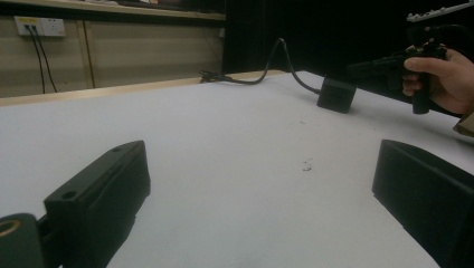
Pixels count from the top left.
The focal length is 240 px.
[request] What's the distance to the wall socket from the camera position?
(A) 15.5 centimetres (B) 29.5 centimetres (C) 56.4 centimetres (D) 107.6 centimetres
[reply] D
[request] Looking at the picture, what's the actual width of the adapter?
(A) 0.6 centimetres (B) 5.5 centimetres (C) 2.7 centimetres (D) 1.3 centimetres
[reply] B
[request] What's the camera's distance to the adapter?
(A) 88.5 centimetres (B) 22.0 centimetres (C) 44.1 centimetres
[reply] C
